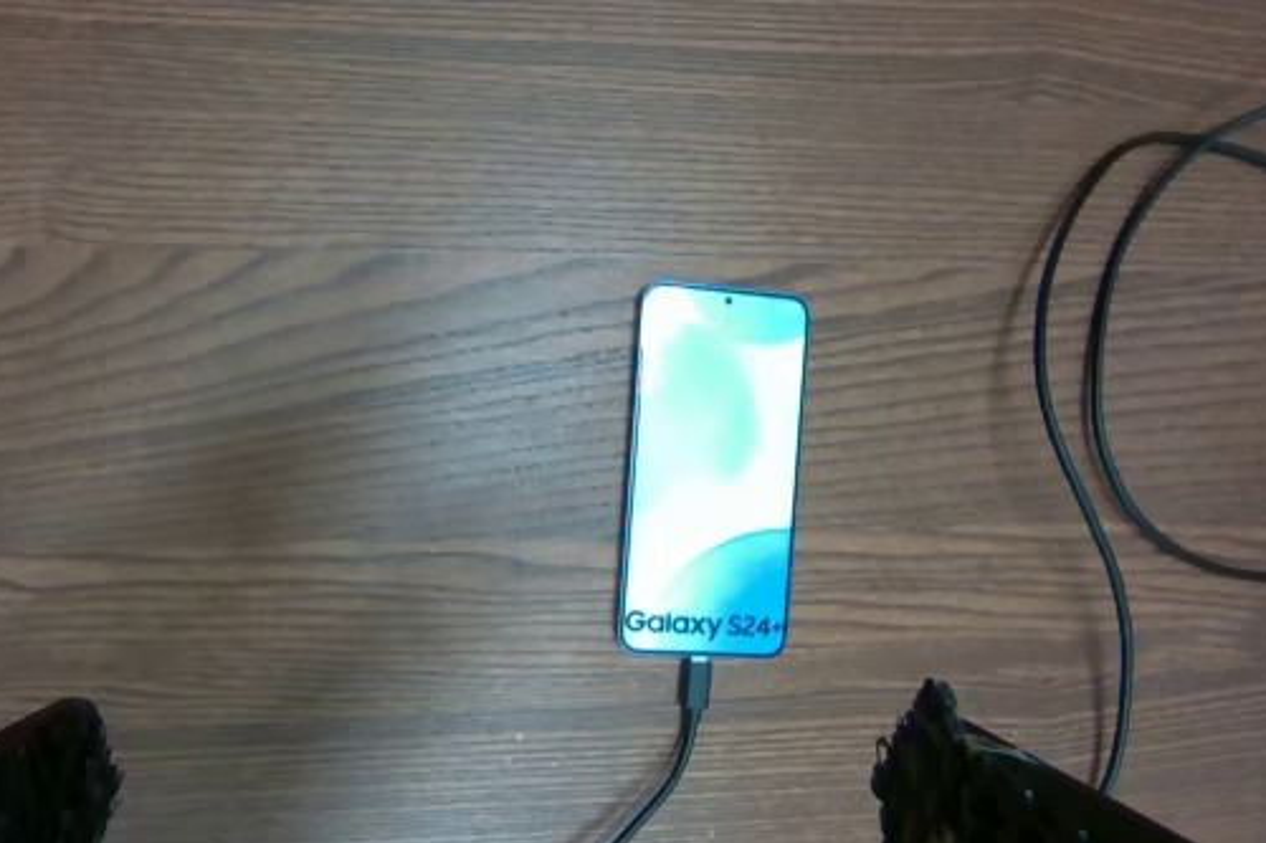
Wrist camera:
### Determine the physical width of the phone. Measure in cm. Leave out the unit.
7.4

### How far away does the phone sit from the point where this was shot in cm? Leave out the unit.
35.2

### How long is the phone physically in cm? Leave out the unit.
15.6

